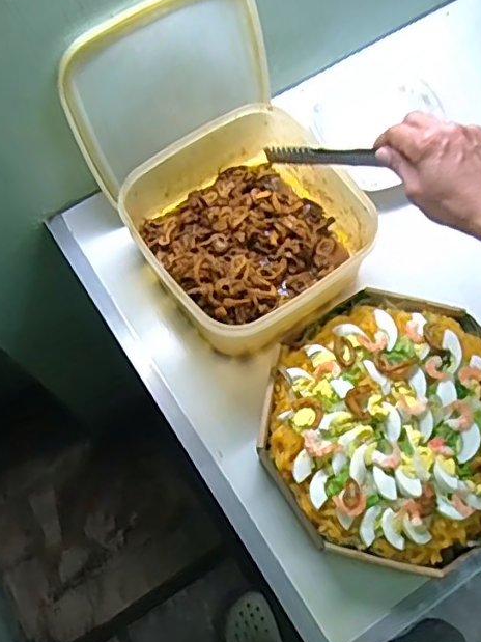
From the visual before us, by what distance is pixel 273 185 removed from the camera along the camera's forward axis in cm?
69.0

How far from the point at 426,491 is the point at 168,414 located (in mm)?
259

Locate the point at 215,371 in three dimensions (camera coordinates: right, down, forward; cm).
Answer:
(-2.7, 5.3, 63.4)

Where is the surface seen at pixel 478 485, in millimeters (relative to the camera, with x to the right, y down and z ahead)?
(213, 148, 531)

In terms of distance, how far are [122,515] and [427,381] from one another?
877 mm

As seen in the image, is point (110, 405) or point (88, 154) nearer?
point (88, 154)

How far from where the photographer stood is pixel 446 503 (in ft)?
1.73

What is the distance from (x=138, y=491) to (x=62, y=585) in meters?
0.23

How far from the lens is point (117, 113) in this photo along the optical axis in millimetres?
596

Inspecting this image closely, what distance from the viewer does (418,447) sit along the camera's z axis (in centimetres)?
54.4

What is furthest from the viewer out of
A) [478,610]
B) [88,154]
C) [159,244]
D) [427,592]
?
[478,610]

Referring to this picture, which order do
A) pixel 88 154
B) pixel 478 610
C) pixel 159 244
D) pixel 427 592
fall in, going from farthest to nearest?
pixel 478 610
pixel 159 244
pixel 88 154
pixel 427 592

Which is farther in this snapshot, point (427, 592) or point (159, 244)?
point (159, 244)

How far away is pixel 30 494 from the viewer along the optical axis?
128.6 centimetres

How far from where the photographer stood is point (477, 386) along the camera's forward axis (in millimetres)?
567

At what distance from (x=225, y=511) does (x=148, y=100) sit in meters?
0.41

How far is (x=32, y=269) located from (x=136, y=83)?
0.32m

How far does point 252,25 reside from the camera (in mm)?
617

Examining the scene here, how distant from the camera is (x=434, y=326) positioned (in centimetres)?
59.7

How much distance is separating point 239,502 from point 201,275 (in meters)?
0.23

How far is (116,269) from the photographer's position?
2.229 feet

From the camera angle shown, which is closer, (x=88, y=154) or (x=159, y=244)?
(x=88, y=154)

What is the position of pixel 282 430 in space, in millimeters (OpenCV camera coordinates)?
(40, 104, 569)
